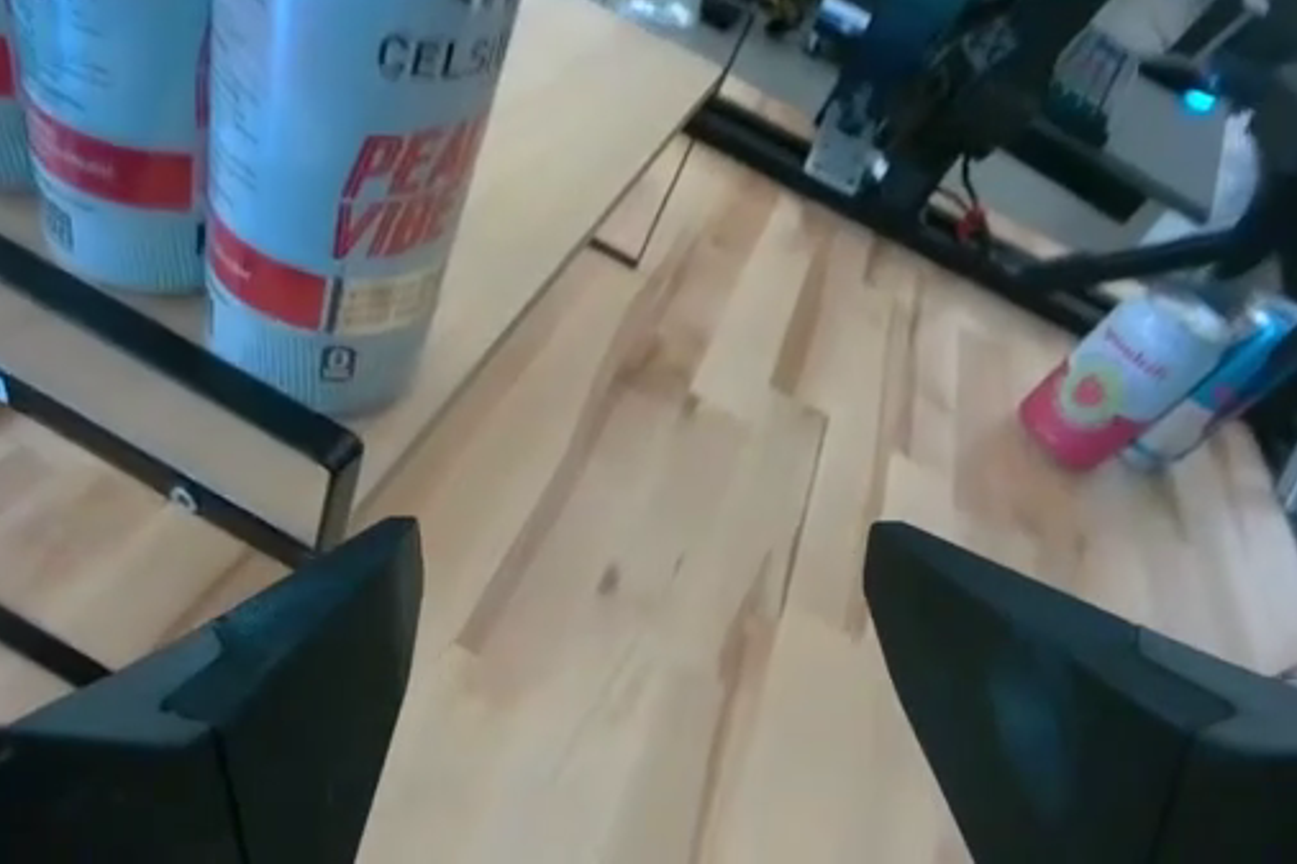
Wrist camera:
Would a ruler show the can located at (1154, 349) as wider than 0.1 meters?
No.

How far away does the white canned beverage located at (362, 39) sit from the point where this was shot? Tell me briefly.
0.142 meters.

How long would a straight line from the can located at (1154, 349) to the white canned beverage located at (362, 39) be? Tell me briefly.
roughly 0.543 meters

